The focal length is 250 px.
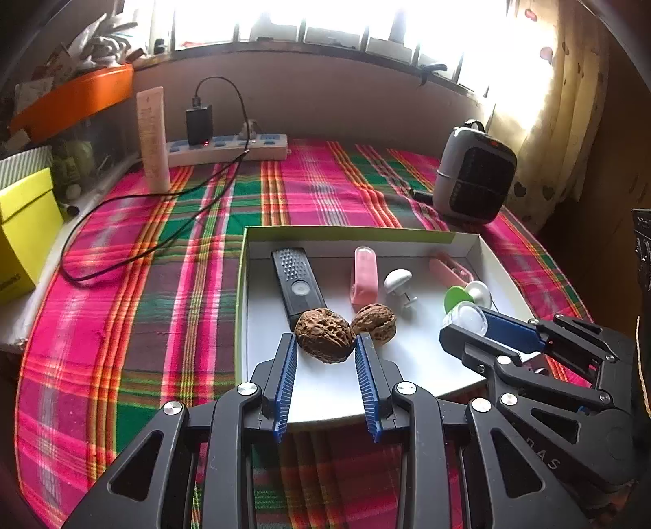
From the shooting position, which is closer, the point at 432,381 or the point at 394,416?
the point at 394,416

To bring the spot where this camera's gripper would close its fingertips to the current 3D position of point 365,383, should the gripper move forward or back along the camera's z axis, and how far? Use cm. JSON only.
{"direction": "back", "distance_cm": 4.1}

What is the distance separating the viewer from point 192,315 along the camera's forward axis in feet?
0.55

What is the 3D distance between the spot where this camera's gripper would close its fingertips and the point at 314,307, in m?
0.03

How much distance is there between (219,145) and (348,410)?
1.307 ft

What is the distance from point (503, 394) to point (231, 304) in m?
0.18

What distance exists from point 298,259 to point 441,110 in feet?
2.00

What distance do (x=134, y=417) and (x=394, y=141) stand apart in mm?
672

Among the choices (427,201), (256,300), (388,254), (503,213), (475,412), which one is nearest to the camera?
(475,412)

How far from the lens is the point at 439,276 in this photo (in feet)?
0.74

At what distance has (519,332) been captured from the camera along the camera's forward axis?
0.12 m

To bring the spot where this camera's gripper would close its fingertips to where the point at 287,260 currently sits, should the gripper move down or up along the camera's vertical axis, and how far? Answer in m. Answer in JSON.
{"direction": "up", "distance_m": 0.047}

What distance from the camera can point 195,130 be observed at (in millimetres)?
318

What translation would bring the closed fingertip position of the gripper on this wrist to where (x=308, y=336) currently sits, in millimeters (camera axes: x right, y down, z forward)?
(-7, -8, -20)

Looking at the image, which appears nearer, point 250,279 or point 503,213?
point 250,279

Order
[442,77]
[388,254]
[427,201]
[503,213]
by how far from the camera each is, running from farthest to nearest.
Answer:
[442,77] > [503,213] > [427,201] > [388,254]

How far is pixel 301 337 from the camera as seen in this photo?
113 millimetres

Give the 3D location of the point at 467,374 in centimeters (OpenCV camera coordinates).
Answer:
(11.0, 7.6, 16.1)

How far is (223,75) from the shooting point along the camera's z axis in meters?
0.35

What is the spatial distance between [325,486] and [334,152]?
1.554ft

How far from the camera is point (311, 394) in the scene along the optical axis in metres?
0.14

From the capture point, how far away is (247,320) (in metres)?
0.17

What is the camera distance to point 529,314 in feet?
0.56

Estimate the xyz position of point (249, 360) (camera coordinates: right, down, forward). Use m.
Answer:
(-0.049, 0.054, 0.150)

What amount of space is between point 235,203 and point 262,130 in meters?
0.30

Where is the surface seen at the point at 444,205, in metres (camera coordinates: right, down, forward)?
(0.160, -0.096, 0.301)

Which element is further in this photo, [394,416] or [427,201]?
[427,201]
